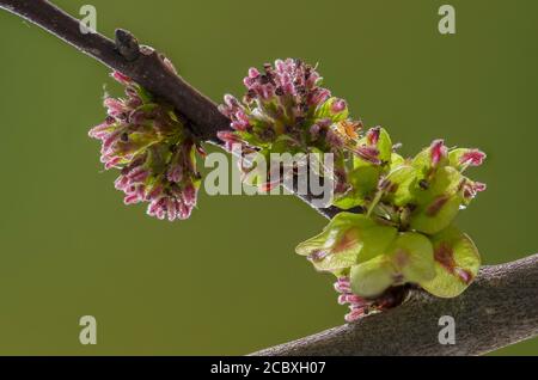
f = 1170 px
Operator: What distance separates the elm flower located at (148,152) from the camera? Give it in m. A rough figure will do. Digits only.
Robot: 0.12
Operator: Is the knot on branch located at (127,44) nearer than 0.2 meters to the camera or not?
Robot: Yes.
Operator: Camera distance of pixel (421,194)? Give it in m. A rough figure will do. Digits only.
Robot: 0.11
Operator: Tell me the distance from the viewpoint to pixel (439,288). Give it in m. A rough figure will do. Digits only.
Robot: 0.10
